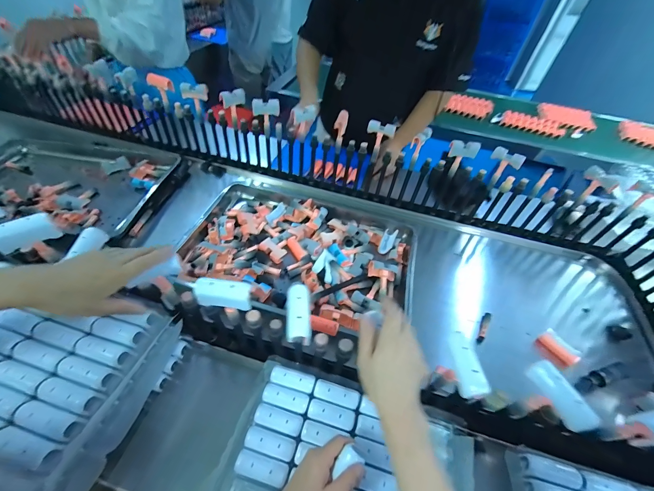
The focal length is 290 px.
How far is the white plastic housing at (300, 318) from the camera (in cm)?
38.7
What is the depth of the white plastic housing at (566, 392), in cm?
36.0
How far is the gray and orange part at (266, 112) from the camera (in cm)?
87.7
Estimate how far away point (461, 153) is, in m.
0.794
